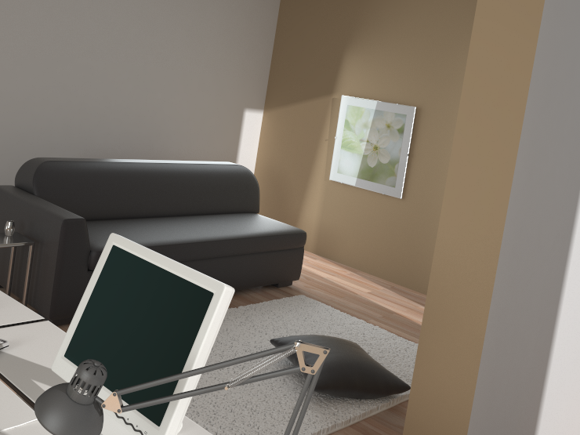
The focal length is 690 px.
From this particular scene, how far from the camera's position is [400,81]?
6.07 m

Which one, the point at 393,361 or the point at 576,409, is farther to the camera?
the point at 393,361

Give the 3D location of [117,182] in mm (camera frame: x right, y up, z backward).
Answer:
(-1222, 250, -4874)

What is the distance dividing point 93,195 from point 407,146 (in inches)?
109

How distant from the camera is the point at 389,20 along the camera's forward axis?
6110mm

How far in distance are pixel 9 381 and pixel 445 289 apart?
155 centimetres

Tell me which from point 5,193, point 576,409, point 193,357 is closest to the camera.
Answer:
point 193,357

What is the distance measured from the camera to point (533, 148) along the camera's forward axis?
2538 millimetres

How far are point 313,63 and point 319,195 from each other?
1.31 meters

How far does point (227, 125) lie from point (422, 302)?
2572 mm

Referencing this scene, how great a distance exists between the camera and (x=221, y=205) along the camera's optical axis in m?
5.57

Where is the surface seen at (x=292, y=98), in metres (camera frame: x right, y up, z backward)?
(0.03, 1.20, -6.91)

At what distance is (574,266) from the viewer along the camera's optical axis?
3142 mm

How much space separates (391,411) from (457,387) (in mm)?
1169

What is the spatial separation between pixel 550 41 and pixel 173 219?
3.28m

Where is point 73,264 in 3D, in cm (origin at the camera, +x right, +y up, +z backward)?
(-125, -27, -400)

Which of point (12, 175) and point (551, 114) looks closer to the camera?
point (551, 114)

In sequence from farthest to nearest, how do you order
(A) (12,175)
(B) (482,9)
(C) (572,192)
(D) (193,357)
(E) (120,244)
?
(A) (12,175) > (C) (572,192) > (B) (482,9) > (E) (120,244) > (D) (193,357)

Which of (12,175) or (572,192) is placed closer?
(572,192)

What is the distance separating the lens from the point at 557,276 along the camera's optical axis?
9.87 ft

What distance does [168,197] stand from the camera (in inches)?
204

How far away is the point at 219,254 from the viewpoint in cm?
485

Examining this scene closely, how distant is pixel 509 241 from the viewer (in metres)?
2.56
